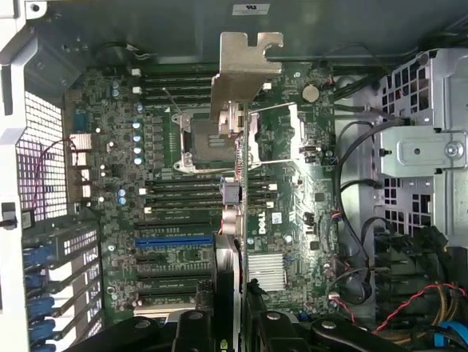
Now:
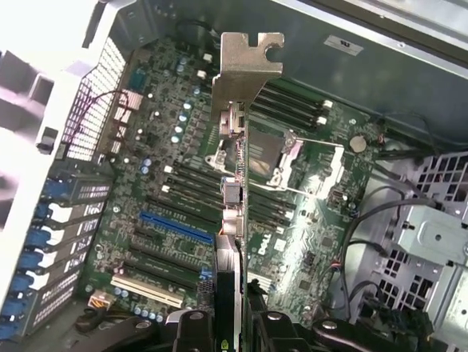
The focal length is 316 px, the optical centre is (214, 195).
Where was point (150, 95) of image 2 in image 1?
[98, 129]
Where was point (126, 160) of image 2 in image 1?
[101, 199]
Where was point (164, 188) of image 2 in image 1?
[146, 210]
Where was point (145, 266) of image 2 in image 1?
[160, 289]
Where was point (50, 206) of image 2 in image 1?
[42, 273]
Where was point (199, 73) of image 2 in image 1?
[134, 90]
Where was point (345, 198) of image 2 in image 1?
[319, 149]
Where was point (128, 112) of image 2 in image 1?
[82, 154]
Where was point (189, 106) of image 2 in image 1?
[139, 124]
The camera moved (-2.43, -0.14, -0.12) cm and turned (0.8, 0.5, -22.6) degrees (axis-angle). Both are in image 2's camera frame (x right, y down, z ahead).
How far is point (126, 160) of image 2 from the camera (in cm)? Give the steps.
Same point in image 1: (101, 199)
Lens distortion: small
Corrected for the turn = (101, 199) rotated by (-0.8, -0.5, 22.6) degrees = (104, 159)
Disparity in x = 104 - 126 = -22 px
Pixels from centre = 104 - 214 = -110 px
Depth = (focal length × move right - pixels from centre × move ahead) / disparity = (316 × (-2.43) - (-110) × (-0.12)) / (-22) = (-767.88 - 13.2) / (-22) = -781.08 / (-22) = 35.5 cm
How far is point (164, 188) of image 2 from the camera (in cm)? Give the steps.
Same point in image 1: (146, 210)
Lens distortion: small
Corrected for the turn = (146, 210) rotated by (-0.8, -0.5, 22.6) degrees = (142, 186)
Disparity in x = 142 - 164 = -22 px
Pixels from centre = 142 - 214 = -72 px
Depth = (focal length × move right - pixels from centre × move ahead) / disparity = (316 × (-2.43) - (-72) × (-0.12)) / (-22) = (-767.88 - 8.64) / (-22) = -776.52 / (-22) = 35.3 cm
